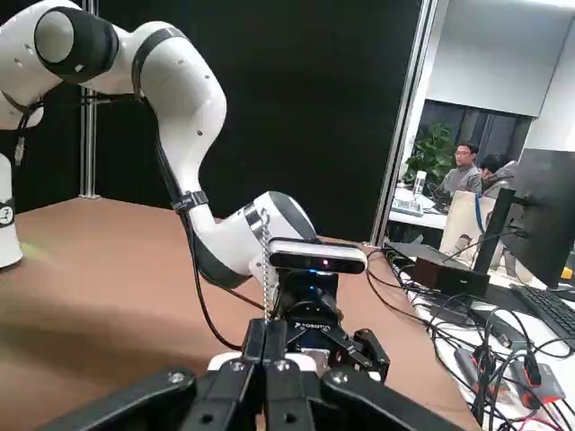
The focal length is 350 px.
**Depth to the spot at column 162, row 243, please. Roughly is fine.**
107cm.

**Depth to the spot at column 142, row 218, please. Roughly is fine.**
127cm.

**Depth to the spot at column 131, row 242, please. Roughly is fine.**
103cm.

**Depth to the spot at column 58, row 373, please. Roughly is fine.**
51cm.

**Depth to the spot at column 39, row 330, please. Roughly is fine.**
59cm.

**Depth to the spot at column 276, row 322, please. Roughly is fine.**
15cm.

